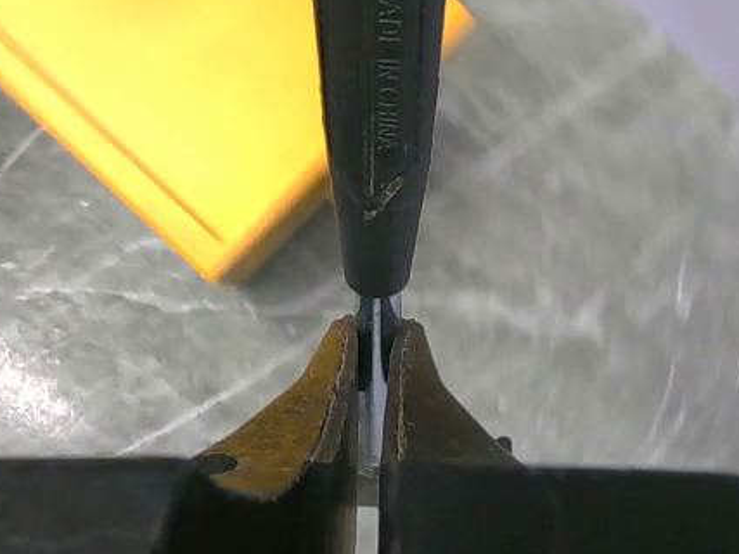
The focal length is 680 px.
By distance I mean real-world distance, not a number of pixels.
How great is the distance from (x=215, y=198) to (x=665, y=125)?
32.6 cm

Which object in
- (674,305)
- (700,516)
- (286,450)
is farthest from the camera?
(674,305)

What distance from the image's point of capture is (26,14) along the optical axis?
11.10 inches

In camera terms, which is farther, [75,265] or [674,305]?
[674,305]

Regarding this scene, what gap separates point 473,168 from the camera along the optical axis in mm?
443

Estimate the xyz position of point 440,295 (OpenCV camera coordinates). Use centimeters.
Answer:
(4.6, 1.1, 43.7)

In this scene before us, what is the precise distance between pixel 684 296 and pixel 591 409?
3.94 inches

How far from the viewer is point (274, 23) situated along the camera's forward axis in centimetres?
28.9

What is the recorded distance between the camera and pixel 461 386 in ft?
1.426

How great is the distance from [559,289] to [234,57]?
260mm

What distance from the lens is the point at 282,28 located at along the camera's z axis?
0.289m

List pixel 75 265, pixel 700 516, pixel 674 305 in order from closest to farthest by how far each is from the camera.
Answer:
pixel 700 516
pixel 75 265
pixel 674 305

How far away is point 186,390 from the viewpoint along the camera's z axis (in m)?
0.422

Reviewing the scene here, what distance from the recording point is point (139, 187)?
0.280m

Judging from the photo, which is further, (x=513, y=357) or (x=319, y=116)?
(x=513, y=357)

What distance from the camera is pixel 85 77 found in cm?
28.2

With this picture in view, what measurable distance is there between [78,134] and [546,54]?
1.009 ft

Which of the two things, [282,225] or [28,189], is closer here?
[282,225]

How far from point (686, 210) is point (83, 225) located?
39.2 centimetres

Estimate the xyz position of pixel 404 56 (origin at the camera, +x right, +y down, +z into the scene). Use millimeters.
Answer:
(4, -28, 85)

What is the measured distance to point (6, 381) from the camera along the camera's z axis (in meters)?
0.414

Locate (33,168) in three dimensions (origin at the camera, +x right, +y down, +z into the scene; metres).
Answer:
(-0.205, -0.066, 0.422)

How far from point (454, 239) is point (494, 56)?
12.8 centimetres
